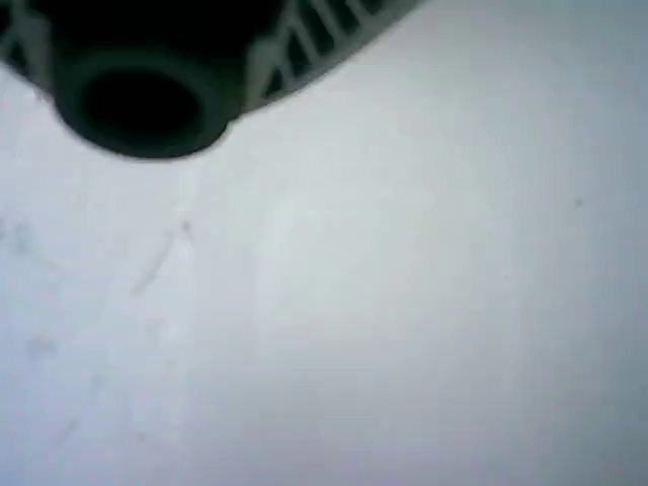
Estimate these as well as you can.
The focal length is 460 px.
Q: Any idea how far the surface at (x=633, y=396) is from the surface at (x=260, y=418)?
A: approximately 199 millimeters
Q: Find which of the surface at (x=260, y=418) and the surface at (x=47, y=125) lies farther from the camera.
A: the surface at (x=260, y=418)
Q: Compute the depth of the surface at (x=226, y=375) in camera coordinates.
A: approximately 244 millimeters
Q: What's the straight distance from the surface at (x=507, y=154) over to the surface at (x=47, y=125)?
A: approximately 214 millimeters
